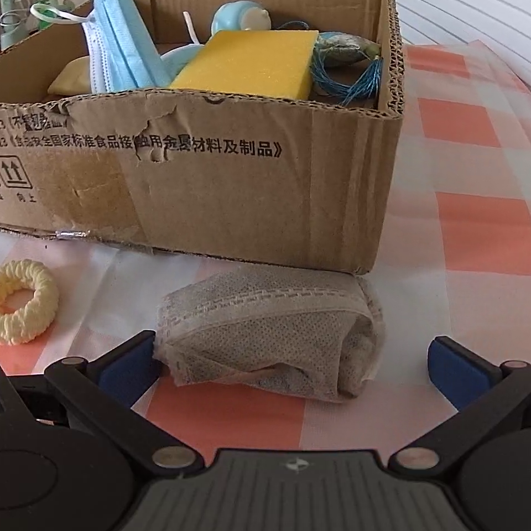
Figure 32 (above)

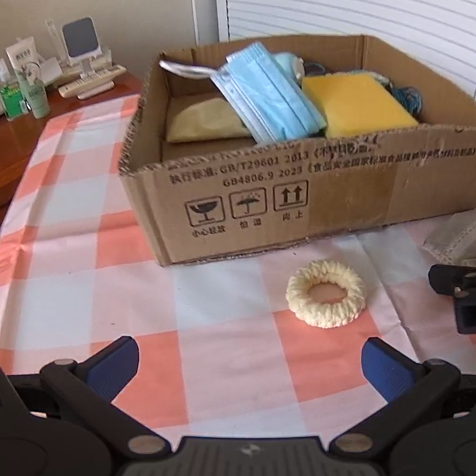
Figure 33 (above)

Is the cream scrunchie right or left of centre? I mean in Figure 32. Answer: left
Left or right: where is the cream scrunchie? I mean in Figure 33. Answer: right
